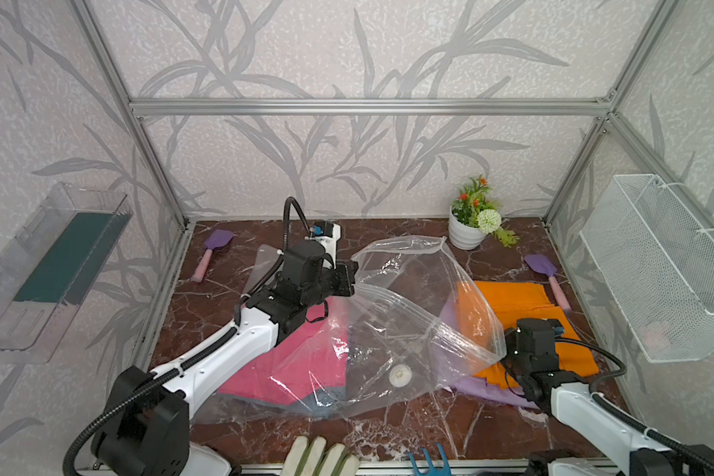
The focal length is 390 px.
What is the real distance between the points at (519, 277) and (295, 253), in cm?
73.9
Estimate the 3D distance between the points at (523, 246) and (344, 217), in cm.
56.0
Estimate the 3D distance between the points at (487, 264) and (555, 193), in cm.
33.3
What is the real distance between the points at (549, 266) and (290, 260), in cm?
81.0
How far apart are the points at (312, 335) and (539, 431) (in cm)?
53.4
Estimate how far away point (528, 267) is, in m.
1.109
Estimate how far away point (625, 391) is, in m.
0.933
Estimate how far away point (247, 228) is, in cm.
121.7
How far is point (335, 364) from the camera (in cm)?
82.2
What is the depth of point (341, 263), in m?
0.729
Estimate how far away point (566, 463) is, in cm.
62.0
